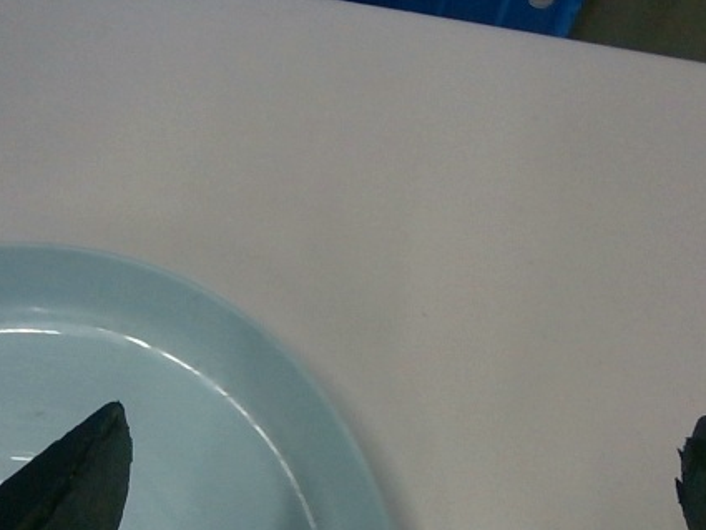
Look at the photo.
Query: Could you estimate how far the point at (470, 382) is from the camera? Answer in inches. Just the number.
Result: 7.0
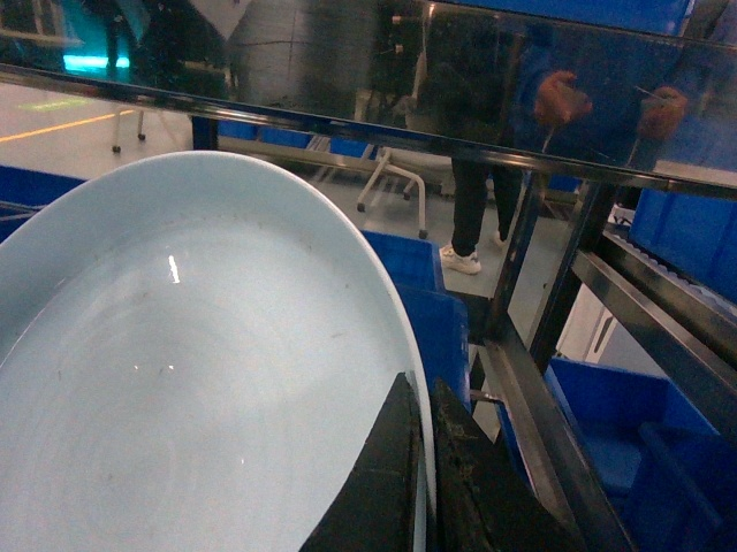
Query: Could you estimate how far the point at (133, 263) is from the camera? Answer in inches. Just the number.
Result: 5.7
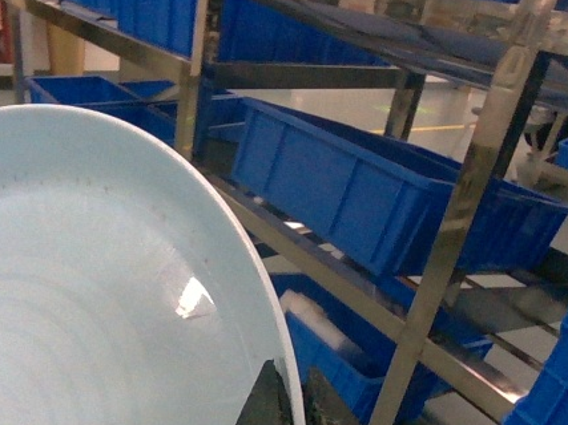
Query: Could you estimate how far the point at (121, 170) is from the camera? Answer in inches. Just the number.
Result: 5.2
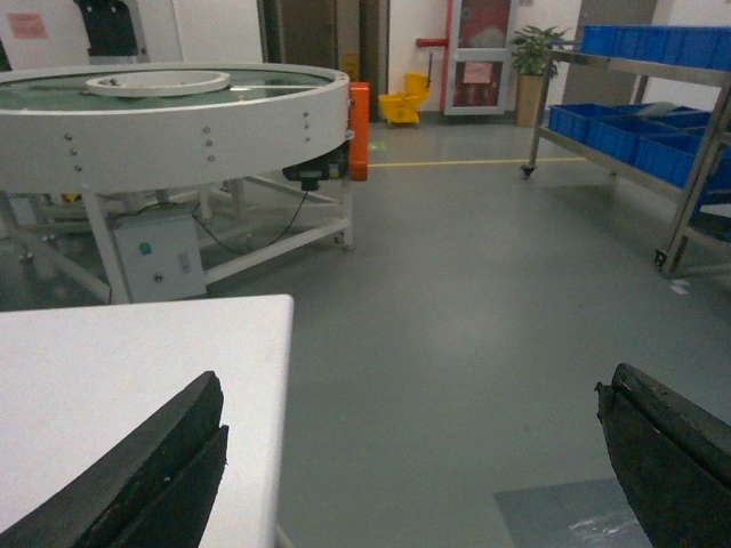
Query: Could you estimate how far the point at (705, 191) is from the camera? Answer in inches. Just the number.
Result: 80.4
